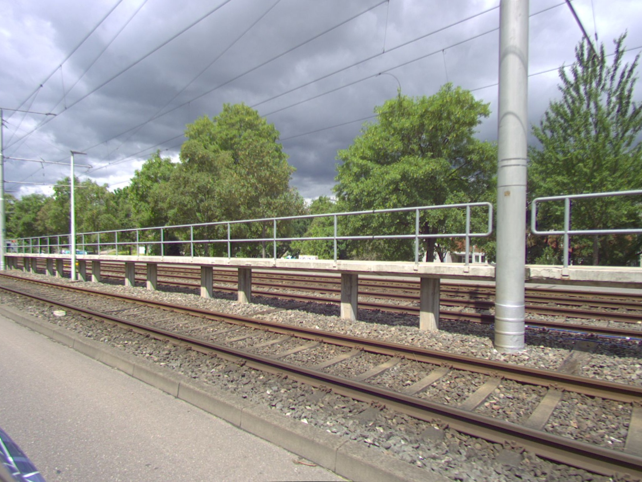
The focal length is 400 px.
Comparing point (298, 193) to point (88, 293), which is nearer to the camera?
point (88, 293)

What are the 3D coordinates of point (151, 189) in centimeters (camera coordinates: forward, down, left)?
(3428, -430, 1459)

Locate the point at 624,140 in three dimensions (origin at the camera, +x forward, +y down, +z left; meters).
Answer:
(20.64, -4.99, -15.53)

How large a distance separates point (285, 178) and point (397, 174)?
7232 mm

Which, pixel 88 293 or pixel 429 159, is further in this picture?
pixel 429 159

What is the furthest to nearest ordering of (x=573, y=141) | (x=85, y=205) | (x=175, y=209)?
1. (x=85, y=205)
2. (x=175, y=209)
3. (x=573, y=141)

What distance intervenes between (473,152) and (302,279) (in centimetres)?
1681

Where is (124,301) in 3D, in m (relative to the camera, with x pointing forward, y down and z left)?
(10.77, 1.58, 5.33)

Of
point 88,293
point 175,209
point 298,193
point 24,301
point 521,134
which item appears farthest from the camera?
point 175,209

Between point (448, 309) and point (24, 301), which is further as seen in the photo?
point (24, 301)

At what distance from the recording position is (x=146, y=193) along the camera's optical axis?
3499 cm

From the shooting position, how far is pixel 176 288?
13.8 metres

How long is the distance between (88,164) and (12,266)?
884 cm

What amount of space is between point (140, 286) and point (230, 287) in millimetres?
3368

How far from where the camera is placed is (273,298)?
10.7 m

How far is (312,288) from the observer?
39.3 feet

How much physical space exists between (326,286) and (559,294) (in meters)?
6.76

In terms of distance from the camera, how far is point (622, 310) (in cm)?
823

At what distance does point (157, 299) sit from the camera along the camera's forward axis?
10.7 metres

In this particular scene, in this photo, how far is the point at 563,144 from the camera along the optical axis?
20900 mm

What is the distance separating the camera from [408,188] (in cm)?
2475

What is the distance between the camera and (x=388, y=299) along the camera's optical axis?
1022 cm

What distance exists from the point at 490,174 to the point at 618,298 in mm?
21462
